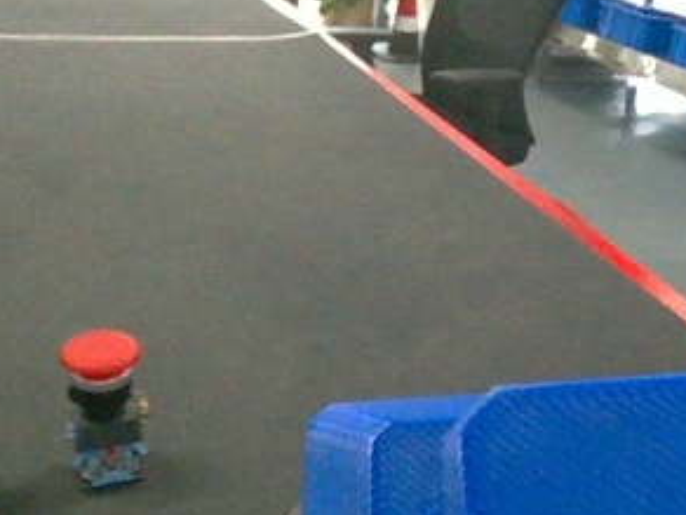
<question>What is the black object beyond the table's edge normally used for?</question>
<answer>It looks like a chair, which is used for sitting on.</answer>
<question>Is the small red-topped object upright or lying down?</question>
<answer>Upright</answer>
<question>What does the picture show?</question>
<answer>A small figure with a round red top stands on a dark grey surface edged with red and white lines, with a blue gripper part in the foreground and a black chair in the background.</answer>
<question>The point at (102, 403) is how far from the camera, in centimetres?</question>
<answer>In this image, the depth of the point at (102, 403) is roughly 48.9 centimetres.</answer>
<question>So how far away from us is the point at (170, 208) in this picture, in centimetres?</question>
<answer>Seen from the camera, the point at (170, 208) lies at a depth of 88.3 centimetres.</answer>
